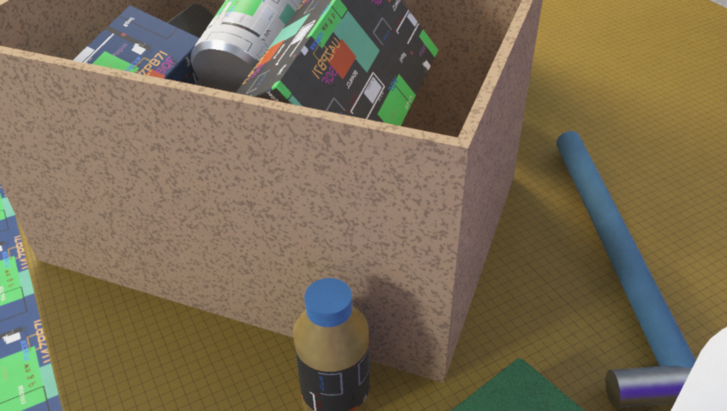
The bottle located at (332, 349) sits 439 mm from the camera.
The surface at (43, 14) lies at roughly 556 mm from the camera.
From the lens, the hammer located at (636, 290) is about 555 mm away.
